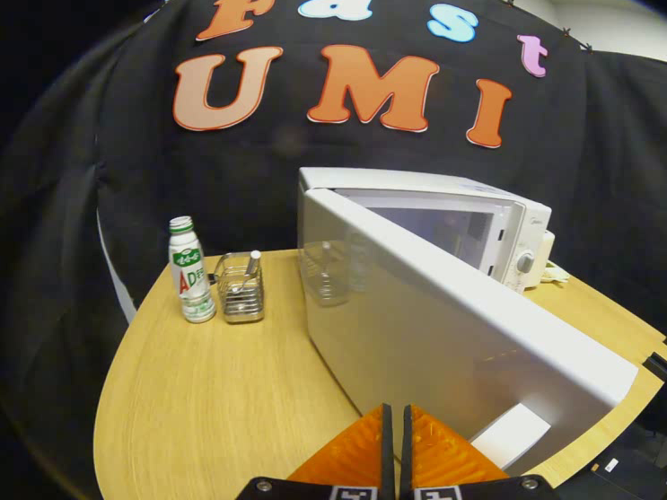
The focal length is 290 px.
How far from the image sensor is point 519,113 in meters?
0.752

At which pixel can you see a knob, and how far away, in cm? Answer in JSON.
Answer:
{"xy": [526, 262], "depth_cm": 43.3}

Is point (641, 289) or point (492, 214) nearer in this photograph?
point (492, 214)

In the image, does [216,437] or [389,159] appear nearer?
[216,437]

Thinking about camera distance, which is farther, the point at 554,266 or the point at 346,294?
the point at 554,266

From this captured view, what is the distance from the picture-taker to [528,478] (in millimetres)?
46

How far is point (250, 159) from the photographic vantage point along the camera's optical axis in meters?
0.720

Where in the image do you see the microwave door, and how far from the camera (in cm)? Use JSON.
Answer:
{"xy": [441, 331], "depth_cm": 14.1}

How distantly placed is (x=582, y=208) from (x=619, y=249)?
25.2 cm

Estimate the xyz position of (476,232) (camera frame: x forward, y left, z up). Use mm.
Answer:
(457, -239, 41)

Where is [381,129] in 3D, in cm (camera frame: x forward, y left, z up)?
(73.5, -11.1, 38.0)

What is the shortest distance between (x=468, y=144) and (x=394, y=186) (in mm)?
587

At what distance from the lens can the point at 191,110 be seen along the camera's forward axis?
24.85 inches

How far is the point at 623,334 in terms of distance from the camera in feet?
1.228

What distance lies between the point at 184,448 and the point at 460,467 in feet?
1.027

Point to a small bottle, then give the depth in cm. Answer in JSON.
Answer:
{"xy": [190, 270], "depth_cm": 40.0}

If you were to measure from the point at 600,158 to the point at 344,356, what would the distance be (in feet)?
4.148

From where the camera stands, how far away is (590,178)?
32.11 inches

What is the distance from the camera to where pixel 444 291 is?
13.7 centimetres

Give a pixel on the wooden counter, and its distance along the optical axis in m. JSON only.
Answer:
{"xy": [207, 403], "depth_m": 0.296}

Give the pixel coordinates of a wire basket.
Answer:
(240, 288)

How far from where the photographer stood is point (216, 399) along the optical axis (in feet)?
0.996
